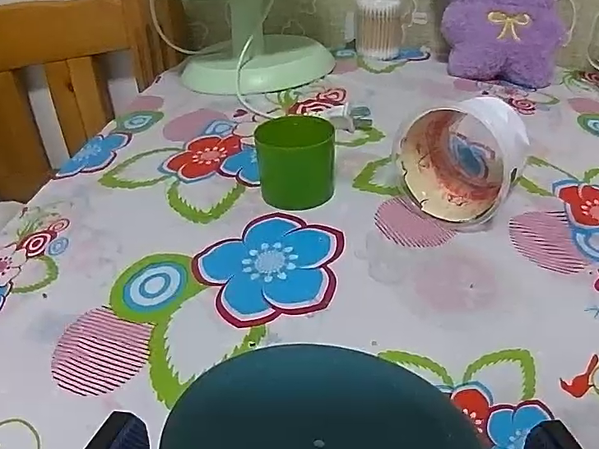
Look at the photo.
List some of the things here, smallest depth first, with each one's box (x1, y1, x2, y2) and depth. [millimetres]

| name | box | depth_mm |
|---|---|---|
| green cup | [254, 115, 335, 211] | 298 |
| white paper-wrapped cup | [394, 96, 529, 227] | 345 |

